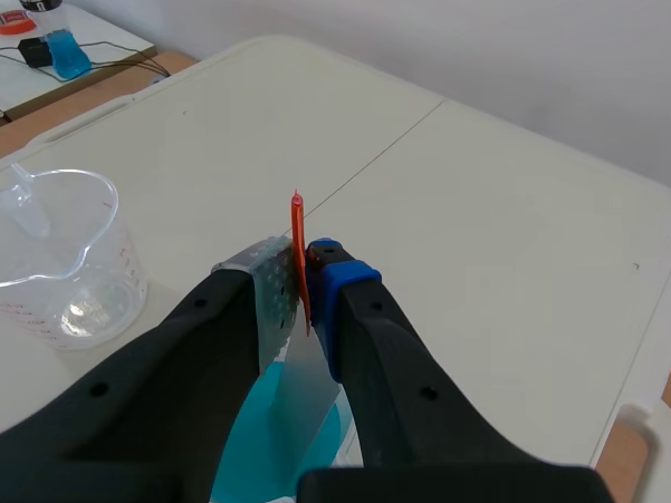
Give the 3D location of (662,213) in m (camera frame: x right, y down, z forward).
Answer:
(0.282, -0.033, 0.366)

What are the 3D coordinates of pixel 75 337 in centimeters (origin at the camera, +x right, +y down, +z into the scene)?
(-16.3, 5.4, 27.5)

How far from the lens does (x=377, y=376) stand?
0.243ft

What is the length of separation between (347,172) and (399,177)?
47 millimetres

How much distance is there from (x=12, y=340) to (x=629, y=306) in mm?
430

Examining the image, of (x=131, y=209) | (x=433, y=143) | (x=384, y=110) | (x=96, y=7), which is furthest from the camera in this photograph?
(x=96, y=7)

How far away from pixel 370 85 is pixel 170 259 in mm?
298

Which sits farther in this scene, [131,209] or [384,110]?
[384,110]

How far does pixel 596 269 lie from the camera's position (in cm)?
32.9

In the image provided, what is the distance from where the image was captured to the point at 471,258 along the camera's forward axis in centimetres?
33.7

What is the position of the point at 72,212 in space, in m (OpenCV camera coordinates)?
(-0.173, -0.026, 0.287)

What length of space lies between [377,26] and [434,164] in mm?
332

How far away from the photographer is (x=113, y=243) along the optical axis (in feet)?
0.81

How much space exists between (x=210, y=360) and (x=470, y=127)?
0.42m

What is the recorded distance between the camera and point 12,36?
0.99 meters

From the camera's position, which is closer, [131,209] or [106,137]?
[131,209]

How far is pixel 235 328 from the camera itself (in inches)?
3.68

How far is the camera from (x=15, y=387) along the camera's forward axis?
275 millimetres

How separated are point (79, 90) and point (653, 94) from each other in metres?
0.97

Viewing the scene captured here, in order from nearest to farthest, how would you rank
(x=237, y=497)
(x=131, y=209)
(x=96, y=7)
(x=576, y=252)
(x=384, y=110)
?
1. (x=237, y=497)
2. (x=576, y=252)
3. (x=131, y=209)
4. (x=384, y=110)
5. (x=96, y=7)

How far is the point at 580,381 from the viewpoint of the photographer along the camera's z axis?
274mm

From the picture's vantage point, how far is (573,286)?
320 mm

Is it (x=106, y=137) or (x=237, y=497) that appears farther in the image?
(x=106, y=137)
